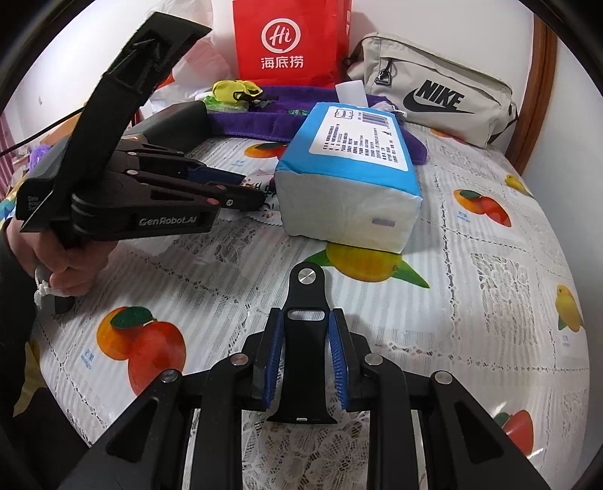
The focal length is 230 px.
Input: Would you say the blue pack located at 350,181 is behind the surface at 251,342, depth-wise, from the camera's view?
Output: yes
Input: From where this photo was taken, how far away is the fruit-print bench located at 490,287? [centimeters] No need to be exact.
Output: Depth: 14 cm.
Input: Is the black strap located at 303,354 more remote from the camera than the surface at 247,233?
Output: no
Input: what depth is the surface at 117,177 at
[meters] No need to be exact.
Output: 0.09 m or so.
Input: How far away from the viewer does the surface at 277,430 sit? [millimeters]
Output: Its depth is about 89 mm.
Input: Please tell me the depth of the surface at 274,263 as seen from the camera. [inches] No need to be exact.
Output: I'd estimate 6 in.
